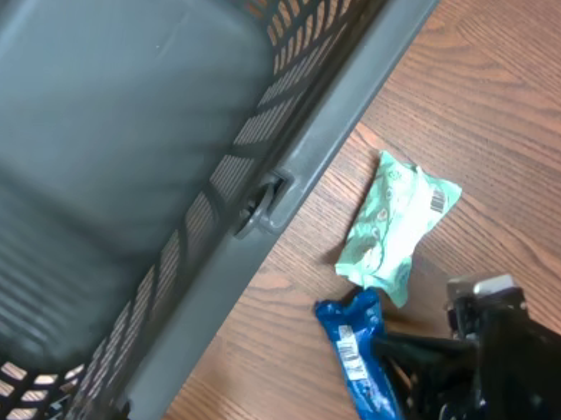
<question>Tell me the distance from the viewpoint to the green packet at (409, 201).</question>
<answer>It's 40.2 cm away.</answer>
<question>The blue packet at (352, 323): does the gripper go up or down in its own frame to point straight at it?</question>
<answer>To aim directly at the blue packet at (352, 323), the end effector must shift, in its own frame, down.</answer>
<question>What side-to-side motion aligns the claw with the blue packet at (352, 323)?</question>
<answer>That's 10.9 cm to the right.</answer>
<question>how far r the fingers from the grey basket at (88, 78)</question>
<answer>36.4 cm.</answer>
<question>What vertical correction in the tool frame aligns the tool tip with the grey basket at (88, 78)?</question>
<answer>In the end effector's frame, the vertical correction needed to align with the grey basket at (88, 78) is 3.9 cm down.</answer>
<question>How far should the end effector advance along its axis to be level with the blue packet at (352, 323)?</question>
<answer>About 23.9 cm, forward only.</answer>
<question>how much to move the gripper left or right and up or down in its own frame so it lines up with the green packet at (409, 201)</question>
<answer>It's 15.6 cm to the right and 13.1 cm down in the gripper's frame.</answer>
